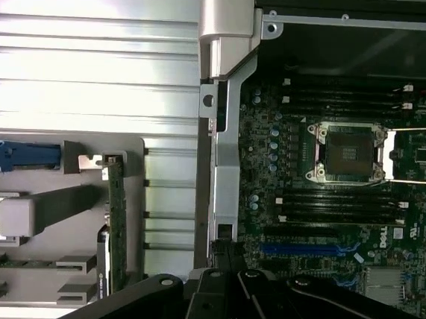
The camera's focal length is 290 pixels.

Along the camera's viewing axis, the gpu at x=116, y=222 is thirty centimetres out.
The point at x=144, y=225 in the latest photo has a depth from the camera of thirty-seven centimetres.
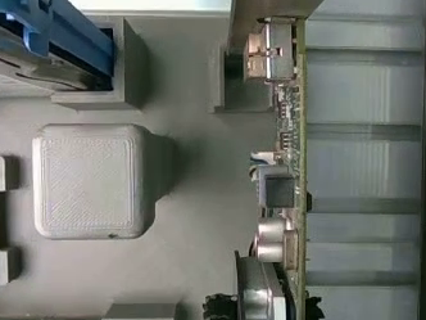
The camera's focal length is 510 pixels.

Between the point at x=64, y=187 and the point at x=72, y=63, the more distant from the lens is the point at x=72, y=63.
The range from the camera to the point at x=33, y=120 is twenty-seven centimetres.
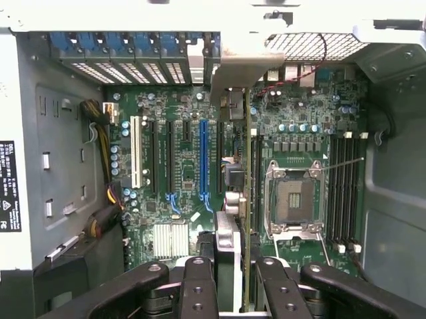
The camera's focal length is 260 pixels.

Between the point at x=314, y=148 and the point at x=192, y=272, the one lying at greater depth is the point at x=314, y=148.
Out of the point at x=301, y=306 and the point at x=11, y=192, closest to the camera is the point at x=301, y=306.
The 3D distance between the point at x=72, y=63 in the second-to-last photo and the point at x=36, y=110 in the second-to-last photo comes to nine centimetres.
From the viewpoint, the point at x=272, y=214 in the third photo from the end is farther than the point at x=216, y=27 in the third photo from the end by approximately fifteen centimetres.
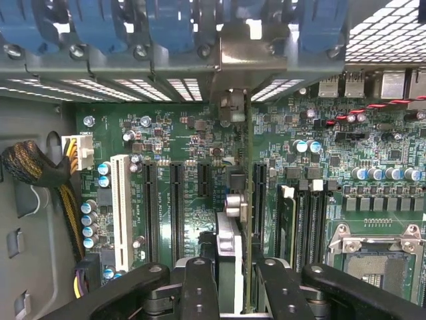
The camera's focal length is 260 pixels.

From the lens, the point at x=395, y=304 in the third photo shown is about eight centimetres away.
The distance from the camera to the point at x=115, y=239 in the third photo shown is twenty-nine centimetres.
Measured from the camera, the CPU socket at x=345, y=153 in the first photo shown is thirty-five centimetres away.
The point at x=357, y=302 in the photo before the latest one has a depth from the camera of eight centimetres.
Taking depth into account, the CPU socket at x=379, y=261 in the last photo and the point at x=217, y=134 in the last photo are sixteen centimetres apart.
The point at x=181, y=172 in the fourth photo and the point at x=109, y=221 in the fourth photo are seven centimetres apart.
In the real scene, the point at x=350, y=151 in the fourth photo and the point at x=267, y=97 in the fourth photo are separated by nine centimetres, point to point.
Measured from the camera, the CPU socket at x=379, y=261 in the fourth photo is twenty-one centimetres away.
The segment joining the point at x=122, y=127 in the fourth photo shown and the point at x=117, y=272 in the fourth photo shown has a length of eleven centimetres.
